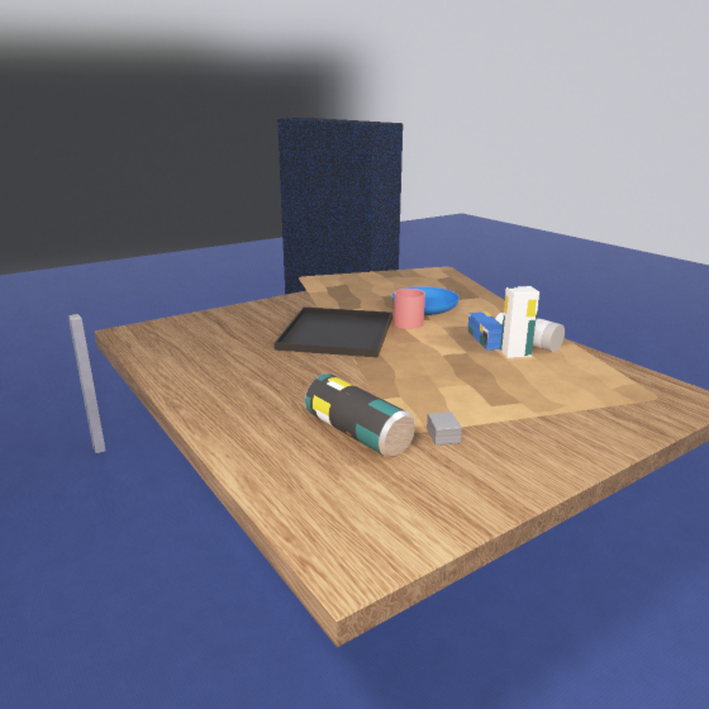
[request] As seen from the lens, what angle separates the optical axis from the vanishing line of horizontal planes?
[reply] 23°
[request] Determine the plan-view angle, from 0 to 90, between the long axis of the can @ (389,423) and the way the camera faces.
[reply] 42°
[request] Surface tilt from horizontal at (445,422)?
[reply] 1°
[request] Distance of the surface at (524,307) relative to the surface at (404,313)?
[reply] 20.9 cm
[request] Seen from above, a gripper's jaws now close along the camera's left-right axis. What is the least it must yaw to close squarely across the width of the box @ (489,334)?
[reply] 10°
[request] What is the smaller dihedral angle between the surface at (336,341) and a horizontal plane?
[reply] 5°
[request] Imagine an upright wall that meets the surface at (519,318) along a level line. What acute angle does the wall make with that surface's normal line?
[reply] 90°
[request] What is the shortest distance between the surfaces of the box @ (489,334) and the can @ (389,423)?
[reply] 28.7 cm
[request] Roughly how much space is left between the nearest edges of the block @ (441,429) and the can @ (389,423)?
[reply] 2.5 cm
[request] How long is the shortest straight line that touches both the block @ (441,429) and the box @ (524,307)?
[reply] 23.4 cm
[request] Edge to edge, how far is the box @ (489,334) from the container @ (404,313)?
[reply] 7.5 cm
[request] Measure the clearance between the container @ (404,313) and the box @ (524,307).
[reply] 15.0 cm
